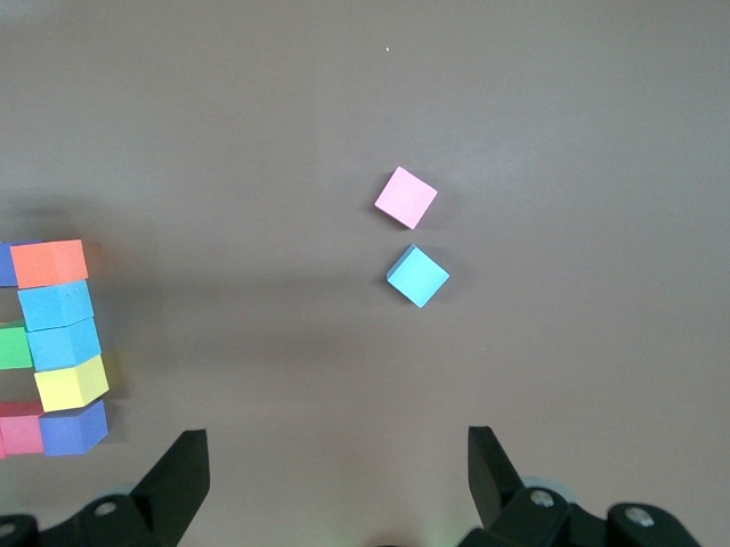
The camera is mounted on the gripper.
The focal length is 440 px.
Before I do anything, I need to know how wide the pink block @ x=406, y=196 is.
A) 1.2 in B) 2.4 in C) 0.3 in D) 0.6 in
B
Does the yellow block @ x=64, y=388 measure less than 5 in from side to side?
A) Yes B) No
A
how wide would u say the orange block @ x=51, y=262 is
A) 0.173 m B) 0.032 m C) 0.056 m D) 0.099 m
C
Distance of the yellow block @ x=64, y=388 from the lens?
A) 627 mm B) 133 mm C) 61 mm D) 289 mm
A
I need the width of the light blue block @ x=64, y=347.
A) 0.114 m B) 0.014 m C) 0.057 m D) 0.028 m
C
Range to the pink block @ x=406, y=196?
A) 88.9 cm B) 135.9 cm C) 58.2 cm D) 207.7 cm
C
